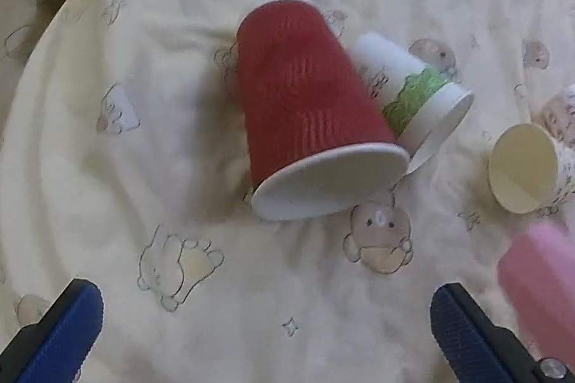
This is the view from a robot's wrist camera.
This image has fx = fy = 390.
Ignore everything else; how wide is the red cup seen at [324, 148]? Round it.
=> 7 centimeters
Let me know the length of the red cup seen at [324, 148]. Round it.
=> 13 centimeters
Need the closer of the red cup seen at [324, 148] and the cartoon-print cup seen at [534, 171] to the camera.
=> the red cup
